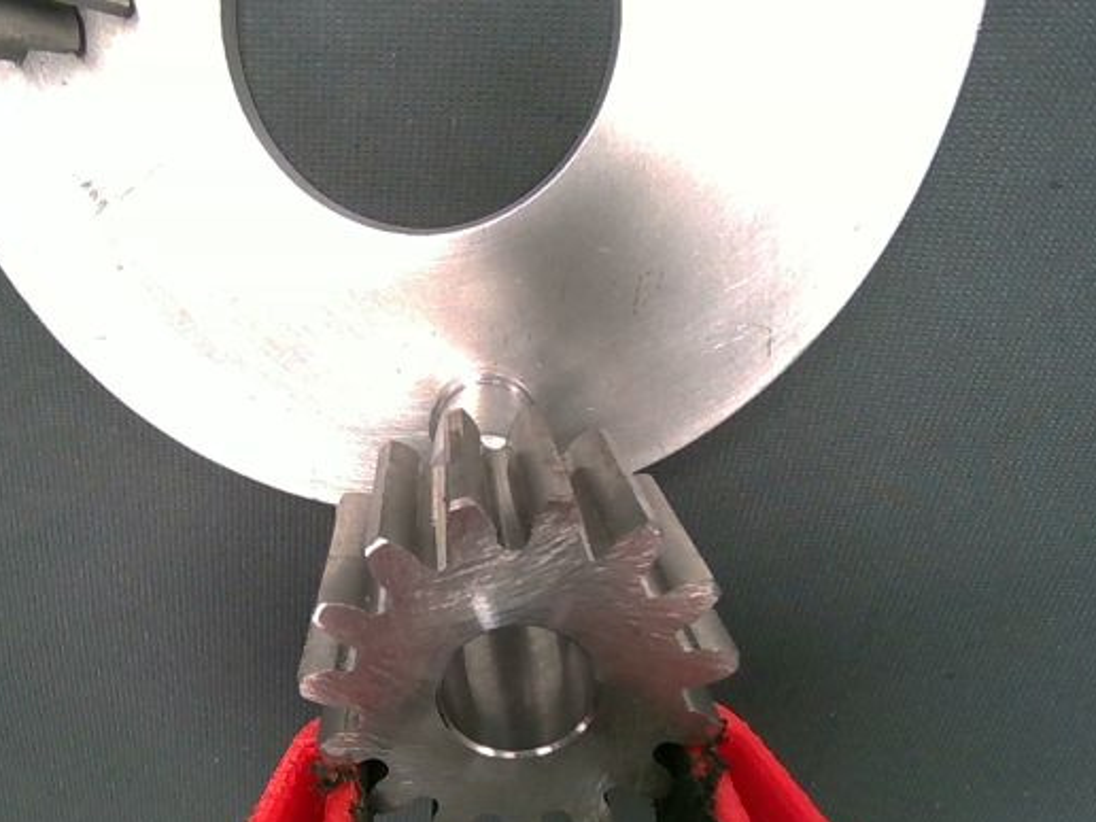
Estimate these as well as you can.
Estimate the distance that separates the round silver plate seen at <289, 334> and the small straight-toothed gear seen at <436, 685>. 6.4 cm
Width across the small straight-toothed gear seen at <436, 685>, please. 4.1 cm
Please tell me the depth of the small straight-toothed gear seen at <436, 685> as seen from the camera. 7.5 cm
